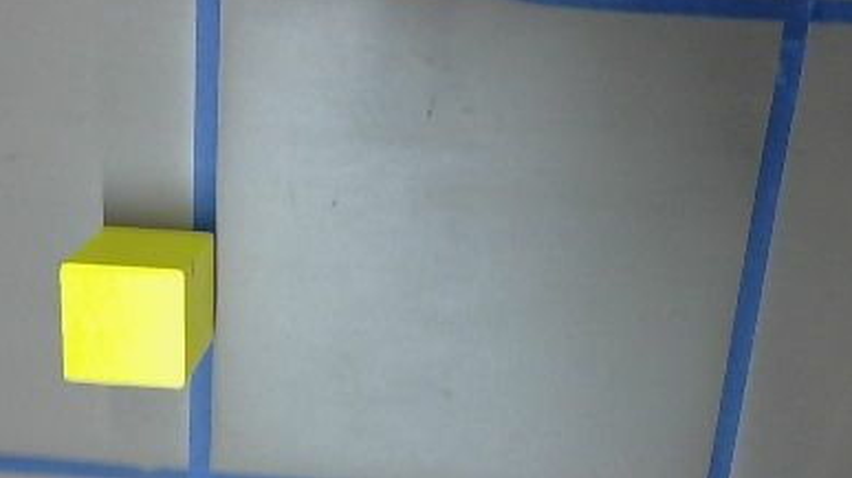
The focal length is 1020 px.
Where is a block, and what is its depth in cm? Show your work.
Location: (139, 287)
Edge pixels: (132, 384), (140, 230)
Apparent size = √((140 − 132)² + (384 − 230)²) = 154 px
Real size ≈ 6.6 cm
Depth = focal length × real size ÷ apparent size = 1020 × 6.6 ÷ 154 = 43.7 cm
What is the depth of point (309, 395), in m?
0.470
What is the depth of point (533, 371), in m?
0.464
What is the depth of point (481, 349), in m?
0.462
